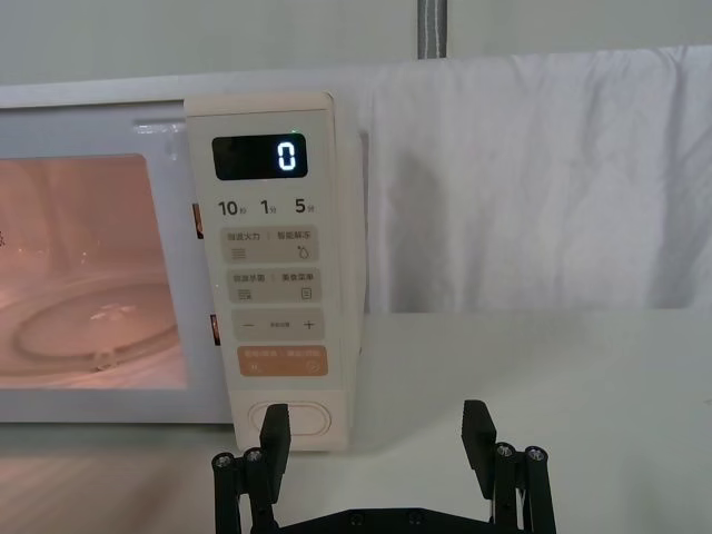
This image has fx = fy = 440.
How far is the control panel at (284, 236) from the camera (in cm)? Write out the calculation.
Real span ≈ 23.9 cm
Opposite edges: (267, 92), (311, 450)
Span in the image = sqrt((311 - 267)^2 + (450 - 92)^2) = 361 px
Distance from the camera = focal length * real span / span in the image = 440 * 23.9 / 361 = 29.1 cm
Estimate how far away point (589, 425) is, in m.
0.350
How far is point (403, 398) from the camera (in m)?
0.390
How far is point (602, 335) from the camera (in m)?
0.484
